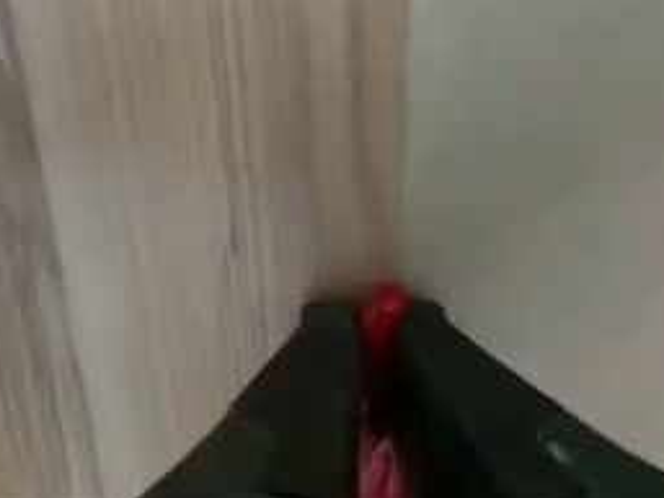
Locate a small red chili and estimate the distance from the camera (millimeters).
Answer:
(378, 328), 100 millimeters

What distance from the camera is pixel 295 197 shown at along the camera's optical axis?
99mm

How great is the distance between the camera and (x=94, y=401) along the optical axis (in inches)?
4.66

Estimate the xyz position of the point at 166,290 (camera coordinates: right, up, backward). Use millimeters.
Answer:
(-21, -5, -107)

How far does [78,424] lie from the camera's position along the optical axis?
0.396ft

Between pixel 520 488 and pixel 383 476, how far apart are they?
4.3 centimetres

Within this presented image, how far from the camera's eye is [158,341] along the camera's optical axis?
4.40 inches

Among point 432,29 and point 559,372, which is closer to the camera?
point 432,29

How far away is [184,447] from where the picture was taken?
0.400 feet

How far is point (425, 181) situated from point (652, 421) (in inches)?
1.88

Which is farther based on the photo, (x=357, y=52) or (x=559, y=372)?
(x=559, y=372)

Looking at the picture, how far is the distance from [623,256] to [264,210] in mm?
43

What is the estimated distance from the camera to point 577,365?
0.110 meters

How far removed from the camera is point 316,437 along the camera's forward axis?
70 mm

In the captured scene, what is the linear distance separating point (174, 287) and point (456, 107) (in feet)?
0.139

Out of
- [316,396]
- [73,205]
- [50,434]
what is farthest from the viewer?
[50,434]

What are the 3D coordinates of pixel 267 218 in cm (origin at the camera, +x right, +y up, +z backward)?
(-0.8, 0.4, -10.1)

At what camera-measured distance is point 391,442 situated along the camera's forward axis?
0.323ft
